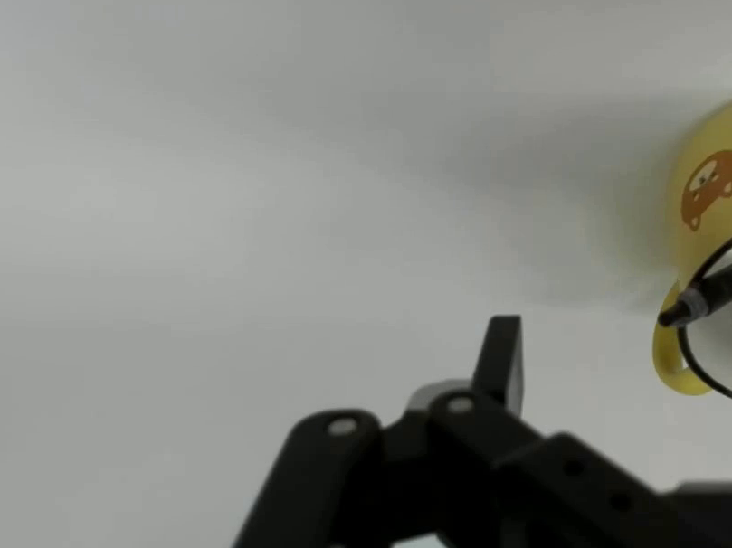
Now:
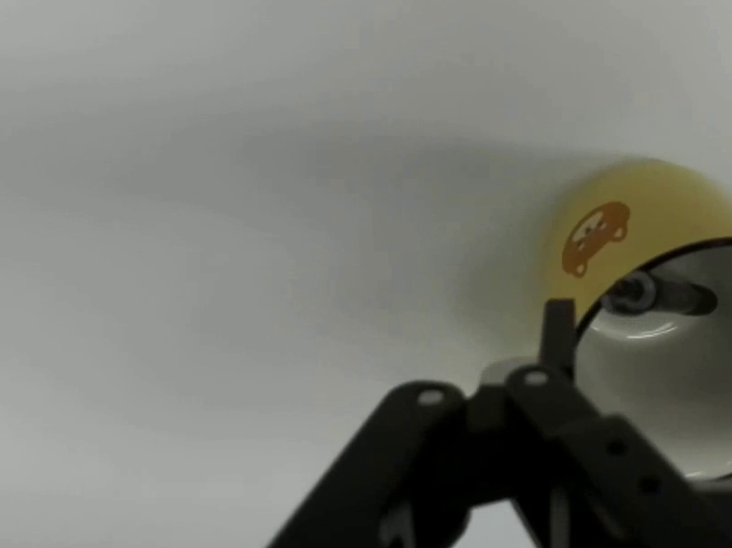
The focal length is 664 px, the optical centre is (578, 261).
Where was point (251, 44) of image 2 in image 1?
[391, 41]
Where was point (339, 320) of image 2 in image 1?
[497, 257]
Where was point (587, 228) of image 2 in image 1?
[702, 178]
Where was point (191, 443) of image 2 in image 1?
[398, 354]
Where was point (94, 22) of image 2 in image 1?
[270, 43]
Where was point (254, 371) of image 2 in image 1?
[436, 300]
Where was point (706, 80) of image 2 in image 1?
out of view
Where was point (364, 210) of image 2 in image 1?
[504, 167]
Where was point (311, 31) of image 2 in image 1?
[438, 21]
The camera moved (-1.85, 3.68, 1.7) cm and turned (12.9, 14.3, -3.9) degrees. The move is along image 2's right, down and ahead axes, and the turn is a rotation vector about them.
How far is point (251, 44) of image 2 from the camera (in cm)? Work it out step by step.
In image 1: (391, 41)
Lens distortion: small
With the camera's turn undone = (391, 41) rotated by (-12.9, -14.3, 3.9) degrees = (222, 166)
Disparity in y = 166 - 44 = 122 px
Pixels from centre = 166 - 261 = -95 px
Depth = (focal length · move down - pixels from centre · move ahead) / disparity = (664 · 3.68 - (-95) · 1.7) / 122 = (2443.52 - (-161.5)) / 122 = 2605.02 / 122 = 21.4 cm
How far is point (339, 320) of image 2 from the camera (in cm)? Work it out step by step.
In image 1: (497, 257)
Lens distortion: small
With the camera's turn undone = (497, 257) rotated by (-12.9, -14.3, 3.9) degrees = (310, 402)
Disparity in y = 402 - 320 = 82 px
Pixels from centre = 402 - 261 = 141 px
Depth = (focal length · move down - pixels from centre · move ahead) / disparity = (664 · 3.68 - 141 · 1.7) / 82 = (2443.52 - 239.7) / 82 = 2203.82 / 82 = 26.9 cm
